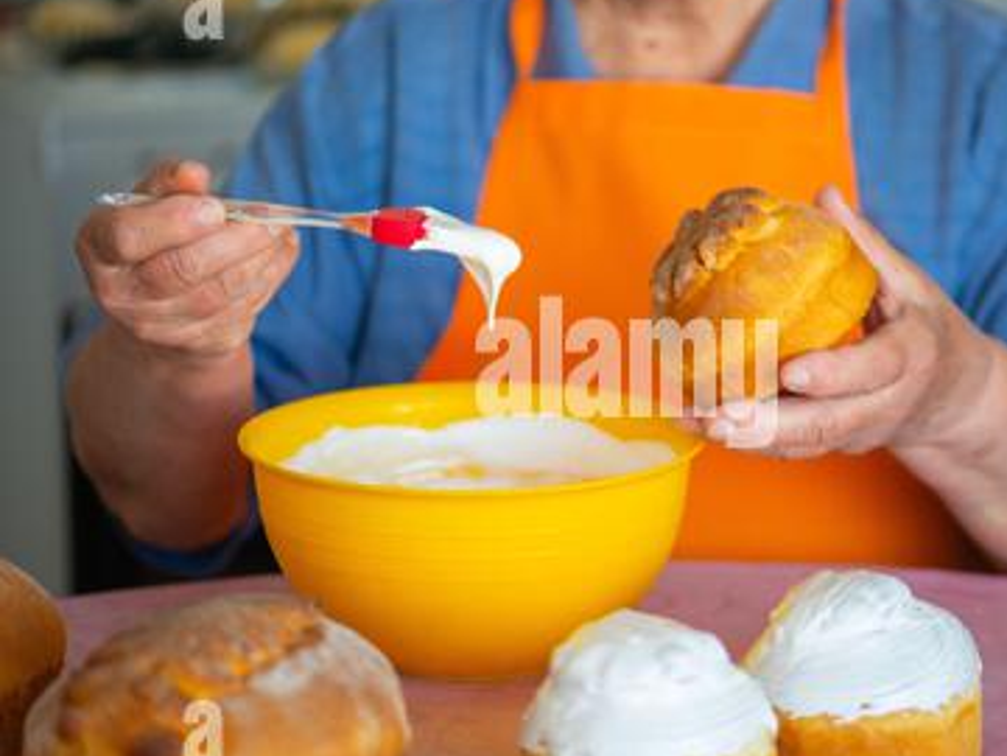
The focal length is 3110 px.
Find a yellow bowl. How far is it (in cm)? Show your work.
Pixel: (460, 536)
Endpoints: (264, 513), (661, 564)
Span in the image = sqrt((661 - 264)^2 + (564 - 513)^2) = 400 px
Physical span ≈ 20.4 cm
Depth = focal length * physical span / span in the image = 3110 * 20.4 / 400 = 158.6 cm
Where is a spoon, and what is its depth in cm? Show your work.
Pixel: (381, 228)
Endpoints: (102, 194), (521, 256)
Span in the image = sqrt((521 - 102)^2 + (256 - 194)^2) = 424 px
Physical span ≈ 23.3 cm
Depth = focal length * physical span / span in the image = 3110 * 23.3 / 424 = 170.9 cm
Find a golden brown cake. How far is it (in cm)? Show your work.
Pixel: (233, 687)
Endpoints: (26, 726), (401, 695)
Span in the image = sqrt((401 - 26)^2 + (726 - 695)^2) = 376 px
Physical span ≈ 16.7 cm
Depth = focal length * physical span / span in the image = 3110 * 16.7 / 376 = 138.1 cm
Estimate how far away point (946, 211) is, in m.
2.09
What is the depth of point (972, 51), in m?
2.14
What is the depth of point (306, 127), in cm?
216.8
